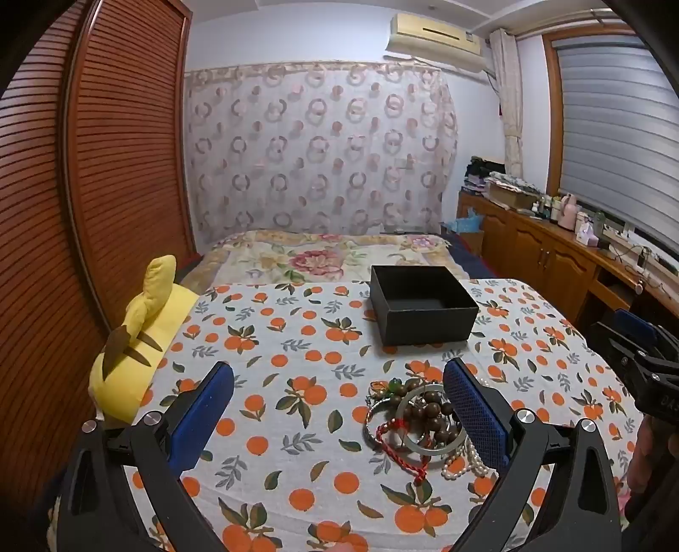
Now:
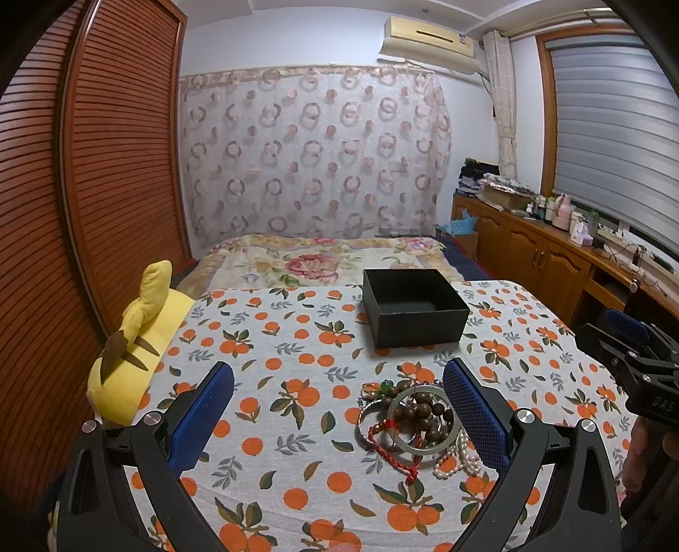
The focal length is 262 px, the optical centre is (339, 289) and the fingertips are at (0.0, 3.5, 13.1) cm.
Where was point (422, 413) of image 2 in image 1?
[432, 413]
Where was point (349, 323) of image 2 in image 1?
[357, 320]
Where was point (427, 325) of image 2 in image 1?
[436, 323]
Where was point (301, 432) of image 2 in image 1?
[307, 431]
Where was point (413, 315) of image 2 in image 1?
[422, 312]
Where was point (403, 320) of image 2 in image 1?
[412, 318]
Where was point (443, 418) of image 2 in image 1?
[452, 417]
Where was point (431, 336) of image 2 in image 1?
[440, 334]
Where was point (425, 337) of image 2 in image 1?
[434, 335]
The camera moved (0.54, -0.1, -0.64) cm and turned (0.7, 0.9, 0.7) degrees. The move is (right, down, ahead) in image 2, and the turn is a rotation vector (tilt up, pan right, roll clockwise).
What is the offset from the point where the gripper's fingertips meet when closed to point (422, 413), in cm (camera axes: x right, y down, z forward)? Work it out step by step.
In image 1: (432, 413)
Lens distortion: too large to triangulate
Depth by eye ≈ 21.4 cm
Right of the camera ≈ 7.8 cm
Down from the camera ≈ 11.6 cm
Offset = (right, down, depth) − fingertips = (7.8, 11.6, 21.4) − (0.0, 3.5, 13.1) = (7.8, 8.1, 8.3) cm
Between the fingers? no
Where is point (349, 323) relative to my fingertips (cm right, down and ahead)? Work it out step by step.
In image 1: (357, 320)
Lens distortion: small
Corrected for the turn = (357, 320) rotated by (-0.7, -0.9, -0.7) degrees = (353, 323)
Parallax in x = 353 − 349 = 4 px, too small to triangulate
Depth by eye ≈ 38.5 cm
Right of the camera ≈ 1.6 cm
Down from the camera ≈ 5.1 cm
Offset = (right, down, depth) − fingertips = (1.6, 5.1, 38.5) − (0.0, 3.5, 13.1) = (1.6, 1.6, 25.4) cm
Between the fingers? no
